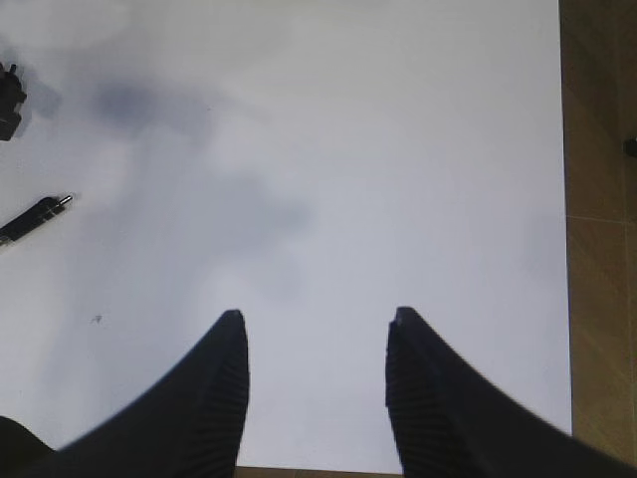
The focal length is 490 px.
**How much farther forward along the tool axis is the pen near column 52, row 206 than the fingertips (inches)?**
10.0

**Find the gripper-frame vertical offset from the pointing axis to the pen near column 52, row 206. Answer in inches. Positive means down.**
2.9

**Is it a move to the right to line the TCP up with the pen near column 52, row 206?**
no

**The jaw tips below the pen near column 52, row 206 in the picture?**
yes

